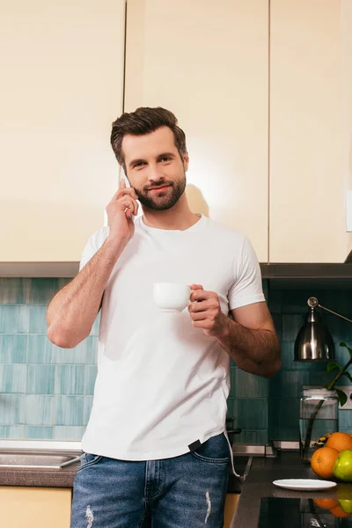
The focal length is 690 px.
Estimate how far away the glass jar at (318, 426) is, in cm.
210.5
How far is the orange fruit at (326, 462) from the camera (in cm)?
165.7
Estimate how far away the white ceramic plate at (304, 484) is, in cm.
149.2
